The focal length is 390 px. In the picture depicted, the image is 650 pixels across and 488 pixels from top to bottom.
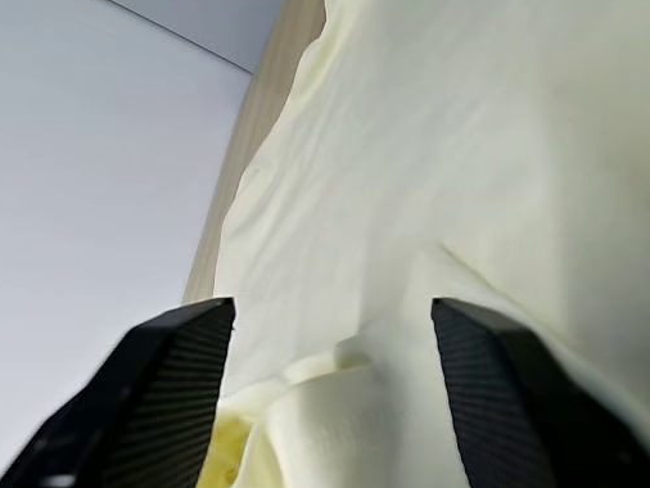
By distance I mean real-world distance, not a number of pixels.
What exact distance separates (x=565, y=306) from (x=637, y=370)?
0.024 metres

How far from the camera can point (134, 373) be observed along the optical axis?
62mm

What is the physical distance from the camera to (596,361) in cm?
10.5

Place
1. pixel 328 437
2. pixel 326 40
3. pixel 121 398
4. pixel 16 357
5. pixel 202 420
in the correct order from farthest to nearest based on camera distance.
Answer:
pixel 16 357
pixel 326 40
pixel 328 437
pixel 202 420
pixel 121 398

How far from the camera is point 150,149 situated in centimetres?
72.4

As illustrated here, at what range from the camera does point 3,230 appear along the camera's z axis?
0.575m

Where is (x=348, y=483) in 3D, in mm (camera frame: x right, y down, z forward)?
(8, 83, 131)

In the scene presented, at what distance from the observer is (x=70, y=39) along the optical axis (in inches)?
28.17

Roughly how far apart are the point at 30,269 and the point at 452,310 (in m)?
0.674

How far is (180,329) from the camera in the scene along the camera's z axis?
0.238ft

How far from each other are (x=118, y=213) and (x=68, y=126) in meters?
0.168

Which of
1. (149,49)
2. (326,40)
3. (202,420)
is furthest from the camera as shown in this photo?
(149,49)

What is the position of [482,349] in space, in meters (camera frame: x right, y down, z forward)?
(0.029, 0.020, 0.072)

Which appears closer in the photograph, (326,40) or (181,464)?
(181,464)

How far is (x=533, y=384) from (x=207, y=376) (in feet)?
0.213

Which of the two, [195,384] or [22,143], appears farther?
[22,143]

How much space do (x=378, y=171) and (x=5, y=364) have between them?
598 millimetres

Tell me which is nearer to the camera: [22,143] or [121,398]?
[121,398]

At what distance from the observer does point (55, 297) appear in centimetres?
58.0

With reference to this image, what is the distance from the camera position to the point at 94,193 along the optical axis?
2.143 ft

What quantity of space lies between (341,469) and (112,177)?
2.238 ft

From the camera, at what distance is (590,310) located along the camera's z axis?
11.0 centimetres

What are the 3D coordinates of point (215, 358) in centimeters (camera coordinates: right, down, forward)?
(-2.6, 2.7, 9.1)
